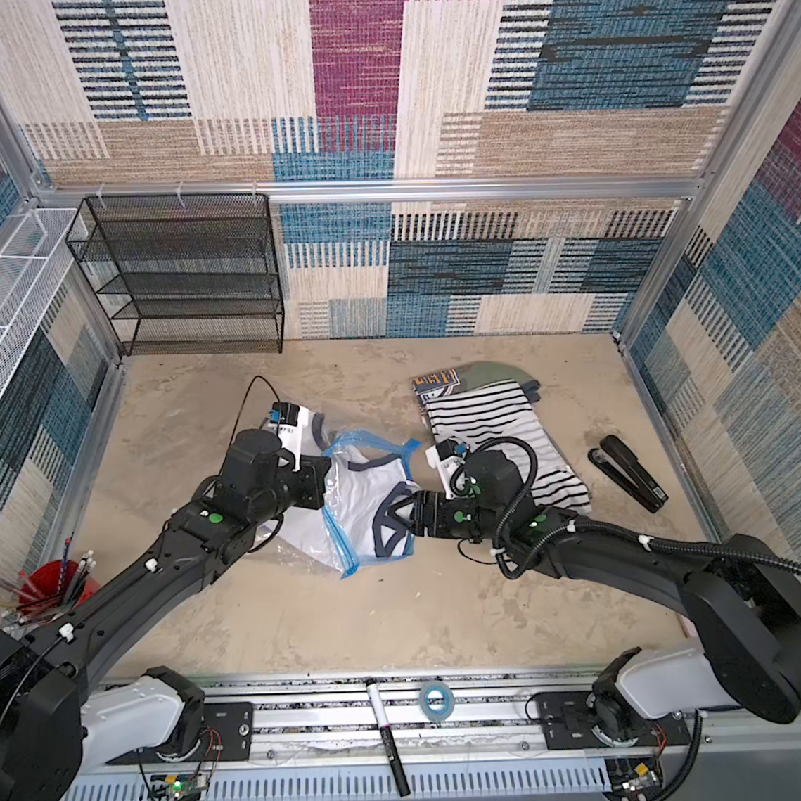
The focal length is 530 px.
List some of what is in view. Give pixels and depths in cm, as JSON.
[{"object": "green folded garment", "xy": [465, 377], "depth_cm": 112.3}, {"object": "black stapler", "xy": [612, 456], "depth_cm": 98.7}, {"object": "black wire mesh shelf", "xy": [166, 273], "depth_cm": 111.8}, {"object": "red pencil cup", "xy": [45, 589], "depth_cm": 78.4}, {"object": "blue tape roll", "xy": [443, 712], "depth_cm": 76.0}]
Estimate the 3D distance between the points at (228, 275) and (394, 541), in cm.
64.7
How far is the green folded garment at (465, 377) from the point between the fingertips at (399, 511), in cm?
38.1
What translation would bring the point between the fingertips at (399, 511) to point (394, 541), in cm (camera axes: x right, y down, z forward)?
-0.6, 5.1, 0.8
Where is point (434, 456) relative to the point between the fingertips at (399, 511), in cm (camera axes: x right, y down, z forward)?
5.1, -9.3, -3.8
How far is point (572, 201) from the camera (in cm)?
100.6
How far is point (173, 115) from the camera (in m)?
0.87
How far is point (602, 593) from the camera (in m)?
0.87
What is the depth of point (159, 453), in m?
1.05
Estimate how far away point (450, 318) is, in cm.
123.0
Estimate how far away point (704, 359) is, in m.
1.00
